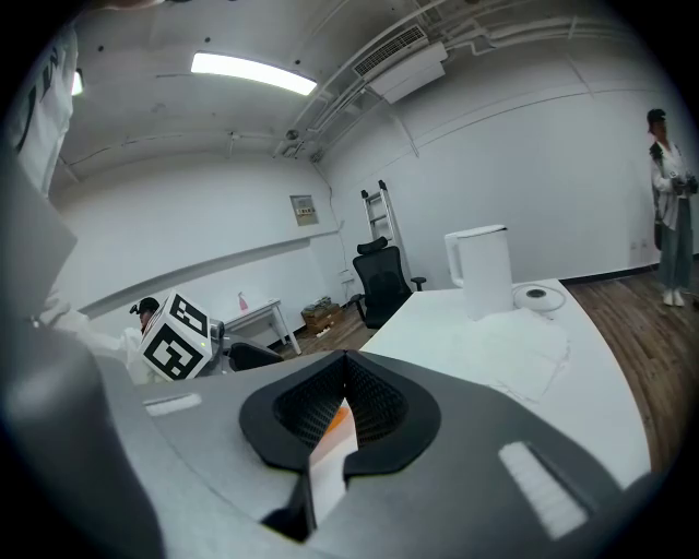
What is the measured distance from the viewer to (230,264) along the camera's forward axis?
1721 millimetres

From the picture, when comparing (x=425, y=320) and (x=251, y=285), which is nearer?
(x=425, y=320)

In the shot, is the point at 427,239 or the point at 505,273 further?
the point at 427,239

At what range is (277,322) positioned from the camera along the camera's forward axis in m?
2.020

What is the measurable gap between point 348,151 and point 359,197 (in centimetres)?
76.6

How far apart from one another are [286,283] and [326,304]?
0.632 m

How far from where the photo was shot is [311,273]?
8.062 ft

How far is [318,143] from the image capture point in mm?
2262

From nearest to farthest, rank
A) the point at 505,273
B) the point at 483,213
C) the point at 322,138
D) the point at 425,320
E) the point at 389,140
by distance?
1. the point at 505,273
2. the point at 425,320
3. the point at 483,213
4. the point at 389,140
5. the point at 322,138

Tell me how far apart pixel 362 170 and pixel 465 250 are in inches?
92.79

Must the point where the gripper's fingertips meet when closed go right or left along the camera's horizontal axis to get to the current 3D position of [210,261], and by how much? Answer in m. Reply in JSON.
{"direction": "left", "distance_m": 1.610}

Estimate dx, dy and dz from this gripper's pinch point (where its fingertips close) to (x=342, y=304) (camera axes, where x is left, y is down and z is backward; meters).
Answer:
(0.148, 0.481, -2.618)

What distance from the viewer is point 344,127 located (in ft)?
6.756

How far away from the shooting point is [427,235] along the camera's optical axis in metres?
1.931

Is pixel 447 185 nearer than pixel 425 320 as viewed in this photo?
No

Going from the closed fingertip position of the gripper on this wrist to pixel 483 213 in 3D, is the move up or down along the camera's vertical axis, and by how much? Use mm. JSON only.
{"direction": "up", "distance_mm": 681}

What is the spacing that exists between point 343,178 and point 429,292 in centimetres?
244.0

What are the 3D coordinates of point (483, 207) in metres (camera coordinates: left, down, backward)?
(-1.399, -0.683, -1.420)

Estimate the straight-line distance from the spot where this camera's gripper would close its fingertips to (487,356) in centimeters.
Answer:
32.6

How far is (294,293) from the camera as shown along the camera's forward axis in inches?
88.20

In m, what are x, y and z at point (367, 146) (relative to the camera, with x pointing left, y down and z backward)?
(-0.226, -1.791, -2.026)

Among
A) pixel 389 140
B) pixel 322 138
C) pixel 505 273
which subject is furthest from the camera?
pixel 322 138

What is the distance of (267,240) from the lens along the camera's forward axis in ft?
6.519

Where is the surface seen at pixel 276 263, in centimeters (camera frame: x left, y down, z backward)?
(100.9, -11.5, -211.6)

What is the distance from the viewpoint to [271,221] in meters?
2.047

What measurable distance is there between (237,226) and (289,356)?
1.665 metres

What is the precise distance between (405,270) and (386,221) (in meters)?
0.734
